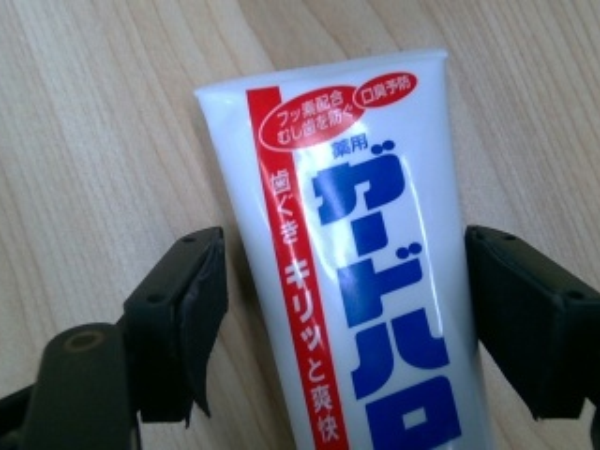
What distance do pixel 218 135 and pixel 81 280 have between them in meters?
0.052

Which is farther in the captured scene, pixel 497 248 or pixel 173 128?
pixel 173 128

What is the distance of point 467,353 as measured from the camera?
0.077 metres

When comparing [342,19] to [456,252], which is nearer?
[456,252]

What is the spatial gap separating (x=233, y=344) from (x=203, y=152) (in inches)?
2.00

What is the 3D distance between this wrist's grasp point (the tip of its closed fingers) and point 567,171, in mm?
68

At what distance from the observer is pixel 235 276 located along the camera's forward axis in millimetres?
108

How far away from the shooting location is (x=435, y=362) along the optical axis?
8.7cm

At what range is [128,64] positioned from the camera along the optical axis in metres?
0.106

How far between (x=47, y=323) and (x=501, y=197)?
0.125m

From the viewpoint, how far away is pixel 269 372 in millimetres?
108

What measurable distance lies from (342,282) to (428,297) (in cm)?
1.9

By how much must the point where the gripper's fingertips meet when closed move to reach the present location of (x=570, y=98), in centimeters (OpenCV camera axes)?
(6.6, -4.2, 0.1)

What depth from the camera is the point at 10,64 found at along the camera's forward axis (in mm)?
104

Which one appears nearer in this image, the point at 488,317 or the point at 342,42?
the point at 488,317

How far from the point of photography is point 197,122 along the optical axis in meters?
0.107

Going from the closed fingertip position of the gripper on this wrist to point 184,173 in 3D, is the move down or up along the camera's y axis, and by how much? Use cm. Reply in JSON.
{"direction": "up", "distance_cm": 2.0}

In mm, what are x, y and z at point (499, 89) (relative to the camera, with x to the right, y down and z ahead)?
(56, -38, 112)

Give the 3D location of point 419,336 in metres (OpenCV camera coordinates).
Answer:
(0.025, 0.024, 0.086)

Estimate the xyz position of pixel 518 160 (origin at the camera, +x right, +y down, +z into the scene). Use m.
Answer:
(0.061, -0.018, 0.112)

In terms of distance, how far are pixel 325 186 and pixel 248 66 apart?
0.144 feet

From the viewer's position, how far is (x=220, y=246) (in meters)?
0.084

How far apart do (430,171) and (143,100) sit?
74 mm

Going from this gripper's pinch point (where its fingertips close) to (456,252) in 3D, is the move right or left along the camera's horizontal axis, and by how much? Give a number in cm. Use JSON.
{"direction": "right", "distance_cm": 1.9}

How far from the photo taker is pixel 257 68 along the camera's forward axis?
0.354 ft
